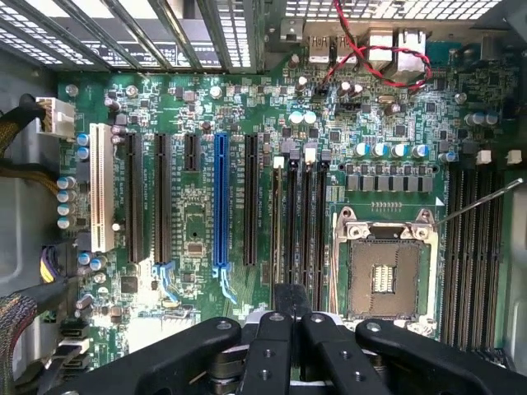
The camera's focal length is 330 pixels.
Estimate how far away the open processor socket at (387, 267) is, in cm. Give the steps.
Physical span ≈ 6.3 cm
Opposite edges: (349, 266), (436, 269)
Span in the image = √((436 - 349)² + (269 - 266)²) = 87 px
Distance = focal length × physical span / span in the image = 330 × 6.3 / 87 = 23.9 cm
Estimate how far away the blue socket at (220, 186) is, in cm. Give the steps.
Physical span ≈ 9.2 cm
Opposite edges: (220, 268), (221, 132)
Span in the image = √((221 - 220)² + (268 - 132)²) = 136 px
Distance = focal length × physical span / span in the image = 330 × 9.2 / 136 = 22.3 cm
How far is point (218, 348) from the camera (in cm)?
9.5
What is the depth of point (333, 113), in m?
0.224
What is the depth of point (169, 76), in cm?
22.2
